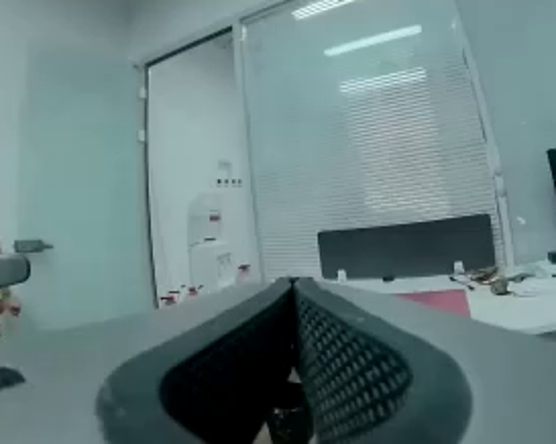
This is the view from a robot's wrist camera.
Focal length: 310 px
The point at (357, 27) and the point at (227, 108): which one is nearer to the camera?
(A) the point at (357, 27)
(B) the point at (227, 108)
(A) the point at (357, 27)
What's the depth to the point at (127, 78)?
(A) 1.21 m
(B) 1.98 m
(B) 1.98 m
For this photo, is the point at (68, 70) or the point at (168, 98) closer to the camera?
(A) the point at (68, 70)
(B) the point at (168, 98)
(A) the point at (68, 70)
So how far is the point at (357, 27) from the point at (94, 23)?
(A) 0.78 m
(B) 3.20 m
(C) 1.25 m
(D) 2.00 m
(D) 2.00 m
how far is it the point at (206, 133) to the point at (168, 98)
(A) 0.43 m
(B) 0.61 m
(A) 0.43 m
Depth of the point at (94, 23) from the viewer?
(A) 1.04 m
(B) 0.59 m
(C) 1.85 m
(C) 1.85 m
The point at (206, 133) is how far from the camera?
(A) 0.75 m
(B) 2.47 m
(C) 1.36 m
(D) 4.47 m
(B) 2.47 m
